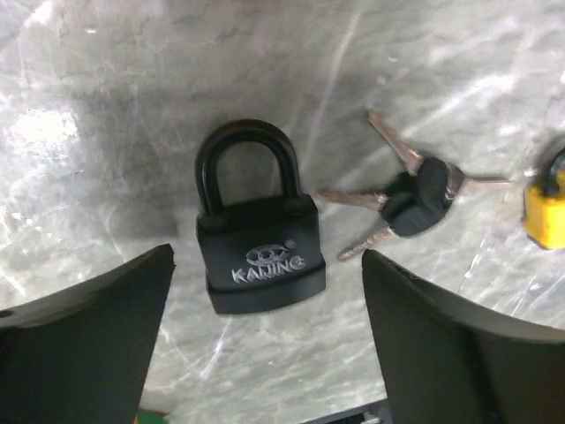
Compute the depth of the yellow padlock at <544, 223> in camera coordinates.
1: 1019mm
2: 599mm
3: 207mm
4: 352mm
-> 3
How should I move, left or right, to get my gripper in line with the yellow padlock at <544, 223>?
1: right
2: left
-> 1
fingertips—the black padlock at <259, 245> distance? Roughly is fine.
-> 8mm
